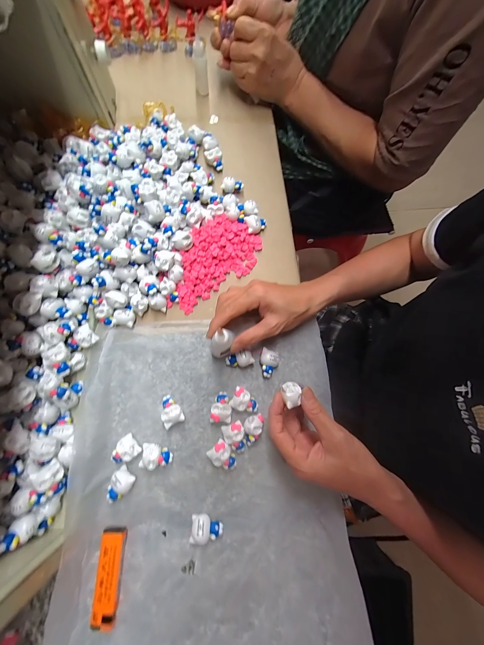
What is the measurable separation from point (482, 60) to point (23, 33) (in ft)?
1.688

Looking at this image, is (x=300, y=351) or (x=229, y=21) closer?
(x=300, y=351)

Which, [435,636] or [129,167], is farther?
[435,636]

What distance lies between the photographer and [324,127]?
0.409 metres

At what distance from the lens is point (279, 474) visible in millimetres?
299

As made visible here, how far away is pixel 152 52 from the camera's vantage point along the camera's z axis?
18.53 inches

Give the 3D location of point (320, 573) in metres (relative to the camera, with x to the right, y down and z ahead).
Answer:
(0.084, 0.269, 0.267)

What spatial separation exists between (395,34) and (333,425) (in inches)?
17.70

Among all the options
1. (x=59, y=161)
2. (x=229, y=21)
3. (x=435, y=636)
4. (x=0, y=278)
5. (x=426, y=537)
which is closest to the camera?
(x=426, y=537)

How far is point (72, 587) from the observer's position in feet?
0.835

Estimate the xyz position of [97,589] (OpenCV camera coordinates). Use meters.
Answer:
(-0.145, 0.268, 0.251)

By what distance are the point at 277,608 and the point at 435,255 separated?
0.430m

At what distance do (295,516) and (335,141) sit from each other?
0.537m

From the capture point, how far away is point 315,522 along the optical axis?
281 mm

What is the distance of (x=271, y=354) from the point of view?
1.041 ft

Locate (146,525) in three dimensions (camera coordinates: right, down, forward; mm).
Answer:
(-108, 230, 282)

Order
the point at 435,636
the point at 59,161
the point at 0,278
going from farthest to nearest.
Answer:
the point at 435,636 > the point at 59,161 > the point at 0,278

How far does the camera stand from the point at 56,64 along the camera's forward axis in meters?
0.325

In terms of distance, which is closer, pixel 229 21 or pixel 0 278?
pixel 0 278

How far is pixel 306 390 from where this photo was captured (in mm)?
267

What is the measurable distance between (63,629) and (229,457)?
0.220m

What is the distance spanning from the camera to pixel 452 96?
0.935ft

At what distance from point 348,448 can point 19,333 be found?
0.364 m
